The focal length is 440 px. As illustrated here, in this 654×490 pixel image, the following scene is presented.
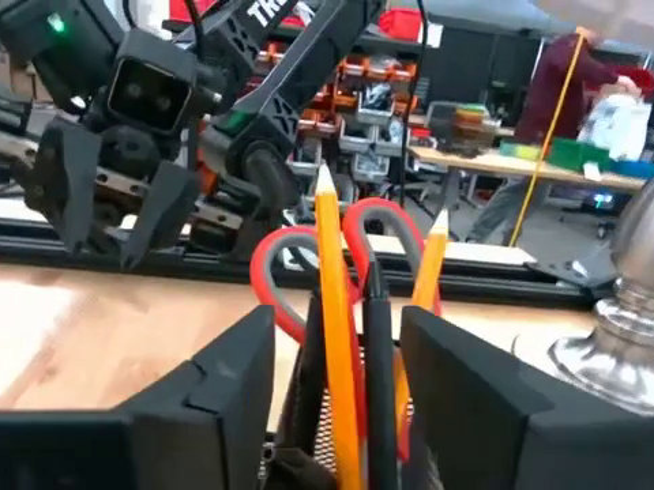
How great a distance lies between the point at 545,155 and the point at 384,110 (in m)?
0.903

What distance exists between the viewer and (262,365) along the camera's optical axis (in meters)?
0.082

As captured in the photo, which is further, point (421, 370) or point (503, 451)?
point (421, 370)

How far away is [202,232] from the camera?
1.055 feet

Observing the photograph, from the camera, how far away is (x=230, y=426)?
0.062 m

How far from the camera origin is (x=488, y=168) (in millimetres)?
2086

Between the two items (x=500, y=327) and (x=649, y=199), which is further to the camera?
(x=500, y=327)

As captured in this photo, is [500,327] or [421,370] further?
[500,327]

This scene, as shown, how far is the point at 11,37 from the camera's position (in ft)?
0.876

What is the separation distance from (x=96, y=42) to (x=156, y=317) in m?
0.210

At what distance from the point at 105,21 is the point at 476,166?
1996 mm

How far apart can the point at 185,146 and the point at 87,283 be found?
188mm

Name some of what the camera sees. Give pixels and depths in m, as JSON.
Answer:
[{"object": "black pen", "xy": [375, 340], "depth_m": 0.136}]

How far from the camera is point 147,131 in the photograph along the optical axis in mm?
269

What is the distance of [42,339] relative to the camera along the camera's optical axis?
0.305 m

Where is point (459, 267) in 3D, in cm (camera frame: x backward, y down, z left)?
(-51.1, 2.6, -14.9)

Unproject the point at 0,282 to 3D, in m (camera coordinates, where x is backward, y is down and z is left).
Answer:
(-0.365, 0.033, 0.287)

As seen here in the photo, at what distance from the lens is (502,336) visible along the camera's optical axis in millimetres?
410
